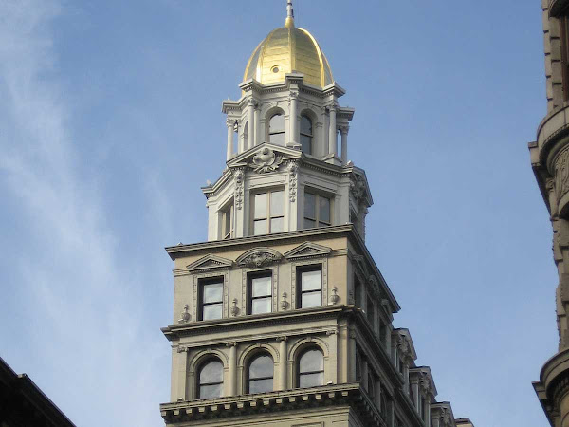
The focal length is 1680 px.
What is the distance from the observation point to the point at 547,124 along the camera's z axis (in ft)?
167

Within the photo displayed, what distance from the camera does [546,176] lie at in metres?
51.6

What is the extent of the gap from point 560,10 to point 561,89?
274cm

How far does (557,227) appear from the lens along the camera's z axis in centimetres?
5031

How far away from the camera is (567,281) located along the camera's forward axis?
48750 millimetres

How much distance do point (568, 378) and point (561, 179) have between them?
6614 mm

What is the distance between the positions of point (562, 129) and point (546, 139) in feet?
2.55

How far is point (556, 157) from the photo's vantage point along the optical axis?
5075 centimetres

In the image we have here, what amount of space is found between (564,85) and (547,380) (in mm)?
10096

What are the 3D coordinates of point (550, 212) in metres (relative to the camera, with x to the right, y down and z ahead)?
(8.14, -0.04, 51.38)

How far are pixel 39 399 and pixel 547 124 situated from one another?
65.9ft

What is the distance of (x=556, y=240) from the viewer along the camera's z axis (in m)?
50.3

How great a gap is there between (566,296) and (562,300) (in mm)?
156

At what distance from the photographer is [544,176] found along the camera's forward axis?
5169cm

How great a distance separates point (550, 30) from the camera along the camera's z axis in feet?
176

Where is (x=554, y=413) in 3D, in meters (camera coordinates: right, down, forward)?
(7.66, 5.67, 47.69)

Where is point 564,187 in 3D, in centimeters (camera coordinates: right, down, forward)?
(833, -78, 4994)

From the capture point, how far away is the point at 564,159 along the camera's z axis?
50.3 m
